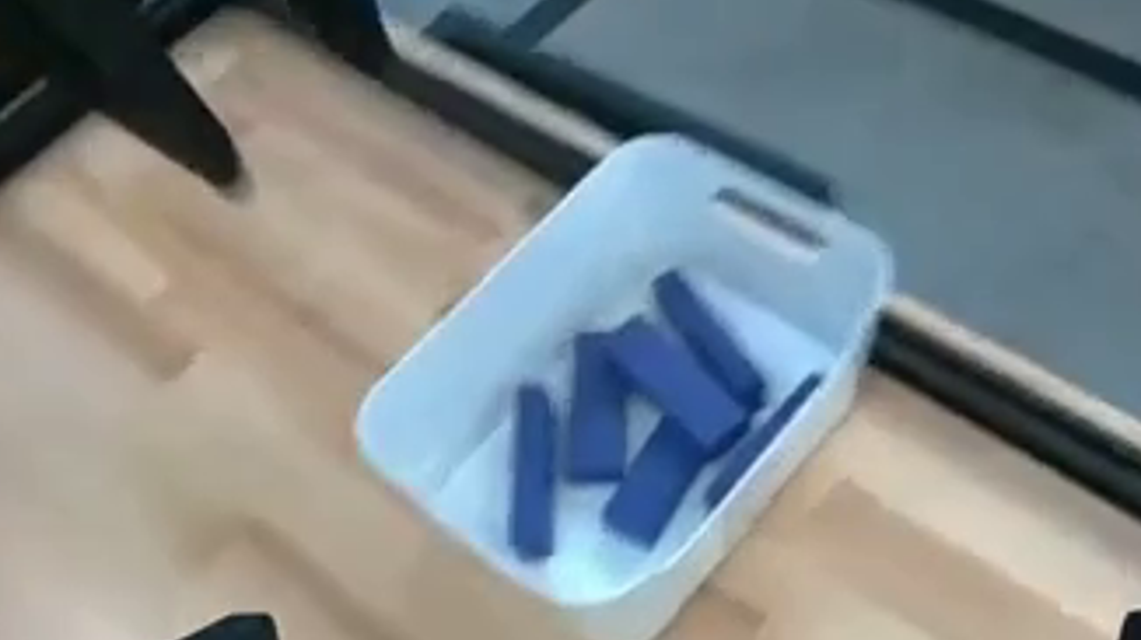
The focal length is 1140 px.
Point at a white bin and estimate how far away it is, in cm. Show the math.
Location: (673, 208)
Opposite edges: (479, 555), (785, 191)
Size in the image = sqrt((785 - 479)^2 + (555 - 191)^2) = 476 px
True size ≈ 20.4 cm
Distance from the camera = focal length * true size / size in the image = 1140 * 20.4 / 476 = 48.9 cm
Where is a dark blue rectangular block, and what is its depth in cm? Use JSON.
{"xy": [533, 403], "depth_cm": 50.9}
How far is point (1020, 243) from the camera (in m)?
1.58
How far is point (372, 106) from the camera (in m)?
0.65
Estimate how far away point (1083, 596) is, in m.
0.46
